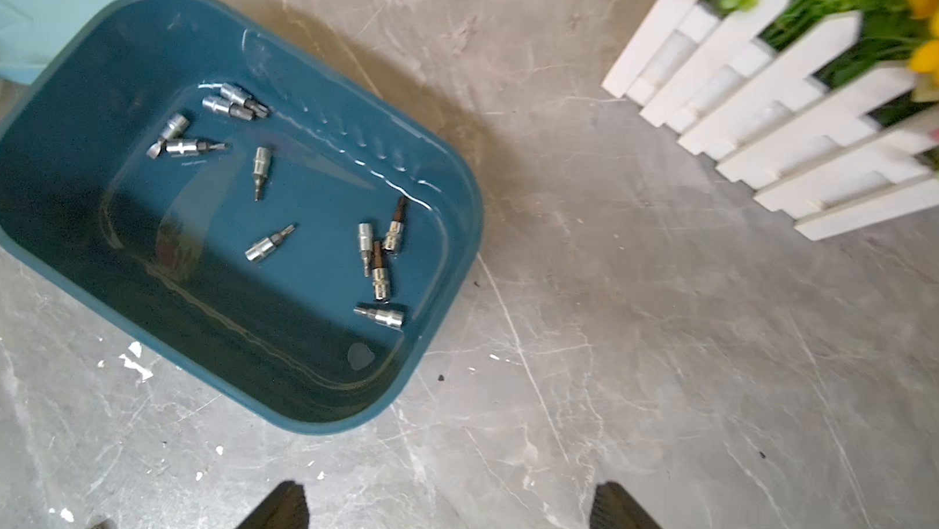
How far left or right should I steer the arm to line up with the white fence planter?
I'd say 22.3 cm to the right.
How far above or below the gripper's pointing line does the white fence planter sit in the in-hand camera?
About 5.0 cm up.
For alignment with the dark teal storage box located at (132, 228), is a rightward move of the end effector required?
no
What is the projected distance from the fingertips to the dark teal storage box along the approach direction?
Close to 18.4 cm.
